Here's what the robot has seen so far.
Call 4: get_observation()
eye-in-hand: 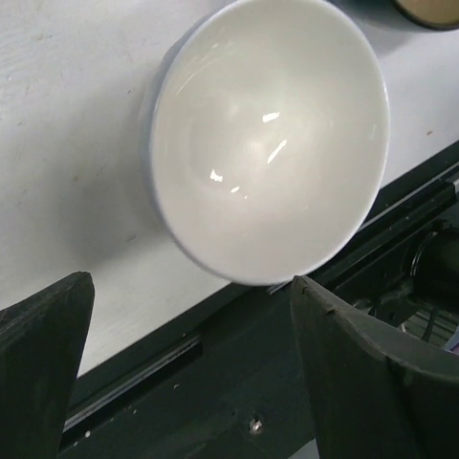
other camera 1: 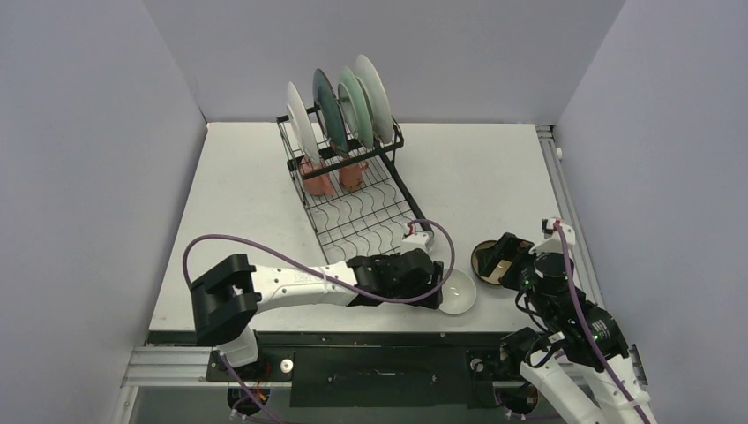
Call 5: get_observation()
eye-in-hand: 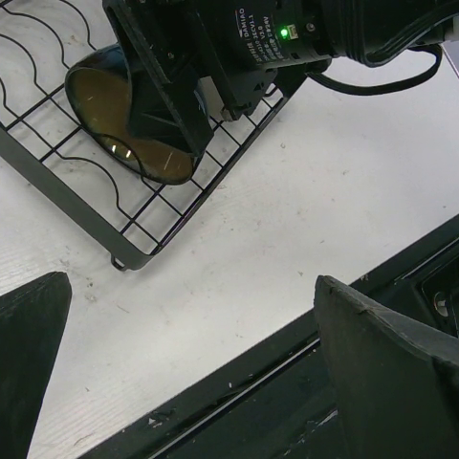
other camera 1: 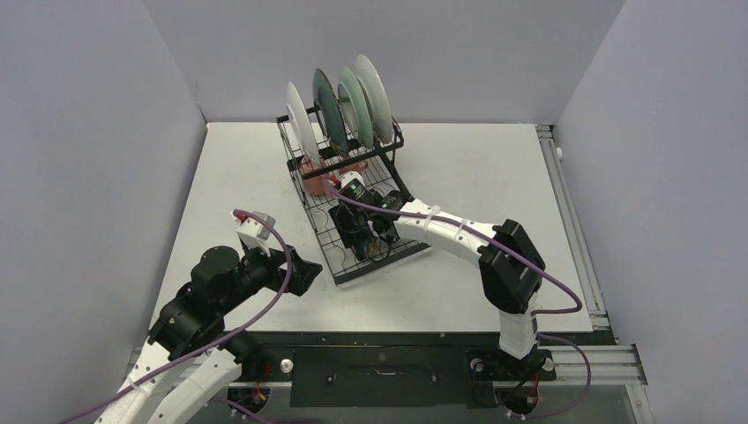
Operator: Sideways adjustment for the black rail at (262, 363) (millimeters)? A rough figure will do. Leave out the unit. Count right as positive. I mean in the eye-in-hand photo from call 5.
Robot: 60
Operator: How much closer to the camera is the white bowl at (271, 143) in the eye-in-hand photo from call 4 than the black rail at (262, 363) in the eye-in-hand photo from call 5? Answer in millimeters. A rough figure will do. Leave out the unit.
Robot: 166
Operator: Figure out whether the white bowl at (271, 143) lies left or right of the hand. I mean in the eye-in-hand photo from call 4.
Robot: right
